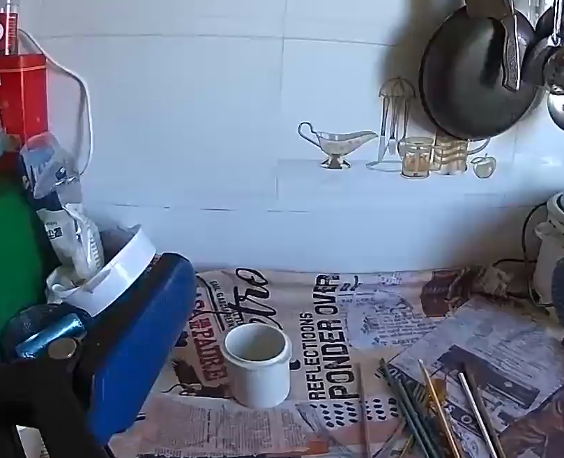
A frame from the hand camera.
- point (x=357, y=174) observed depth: 724 mm
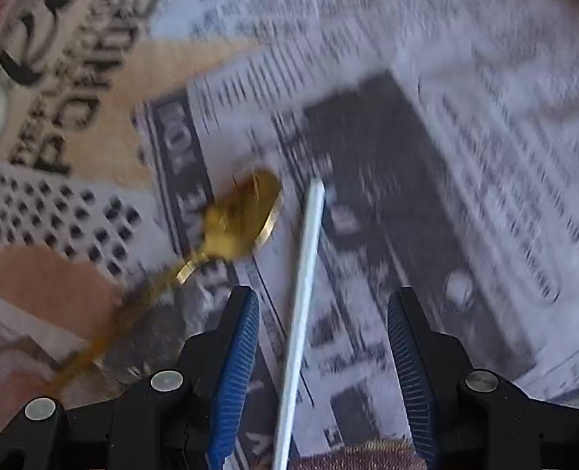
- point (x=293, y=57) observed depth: 233 mm
